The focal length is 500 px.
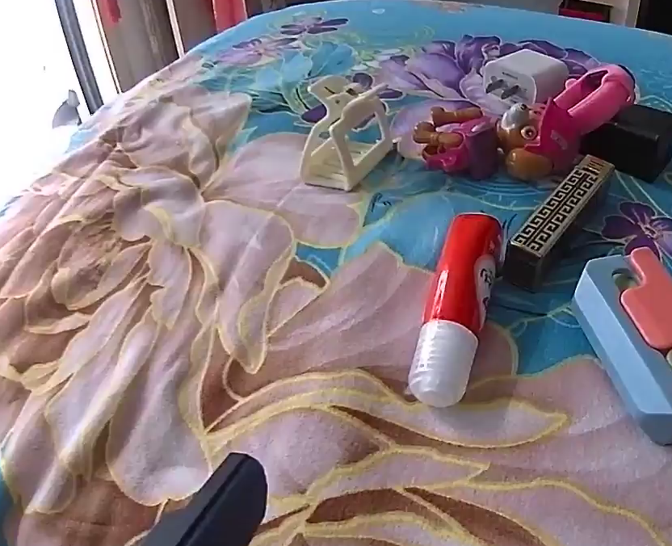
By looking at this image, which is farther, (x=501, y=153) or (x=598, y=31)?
(x=598, y=31)

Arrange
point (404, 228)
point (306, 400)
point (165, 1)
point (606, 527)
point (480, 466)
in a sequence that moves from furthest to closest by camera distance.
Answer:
point (165, 1)
point (404, 228)
point (306, 400)
point (480, 466)
point (606, 527)

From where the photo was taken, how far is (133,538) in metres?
0.139

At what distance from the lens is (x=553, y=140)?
21.1cm

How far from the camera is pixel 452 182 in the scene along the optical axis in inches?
9.38

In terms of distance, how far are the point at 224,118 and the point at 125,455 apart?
0.218 metres

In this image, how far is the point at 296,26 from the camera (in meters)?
0.462

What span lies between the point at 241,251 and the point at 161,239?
0.164 feet

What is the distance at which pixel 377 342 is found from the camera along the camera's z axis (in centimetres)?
17.5

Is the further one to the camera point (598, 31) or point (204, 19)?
point (204, 19)

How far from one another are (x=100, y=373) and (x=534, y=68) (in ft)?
0.974

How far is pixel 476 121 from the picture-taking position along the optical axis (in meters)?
0.233

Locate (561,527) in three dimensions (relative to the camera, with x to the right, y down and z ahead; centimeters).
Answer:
(6.1, 7.2, 11.6)

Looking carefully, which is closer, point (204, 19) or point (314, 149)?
point (314, 149)

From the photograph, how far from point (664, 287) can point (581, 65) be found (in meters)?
0.267

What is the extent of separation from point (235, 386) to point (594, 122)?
8.25 inches

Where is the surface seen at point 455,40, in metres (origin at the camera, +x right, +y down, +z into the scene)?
(0.091, -0.202, 0.387)

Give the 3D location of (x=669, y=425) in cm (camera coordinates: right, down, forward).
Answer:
(9.7, 4.5, 11.6)

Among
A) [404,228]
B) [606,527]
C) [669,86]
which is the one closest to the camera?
[606,527]

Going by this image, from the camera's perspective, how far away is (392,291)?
0.627ft

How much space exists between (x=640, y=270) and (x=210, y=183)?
21.7 cm

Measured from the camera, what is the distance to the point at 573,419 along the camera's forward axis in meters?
0.138

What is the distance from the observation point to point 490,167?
23.5 cm
